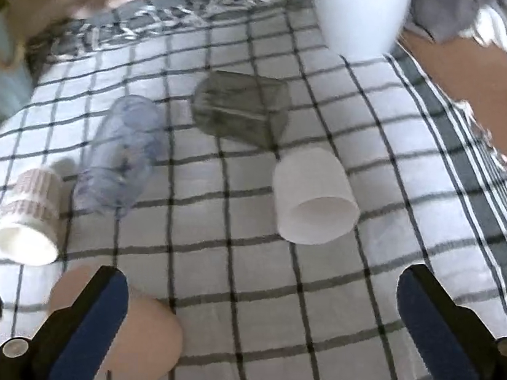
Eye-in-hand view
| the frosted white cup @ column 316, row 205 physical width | 0.064m. |
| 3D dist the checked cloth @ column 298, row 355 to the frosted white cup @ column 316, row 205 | 0.122m. |
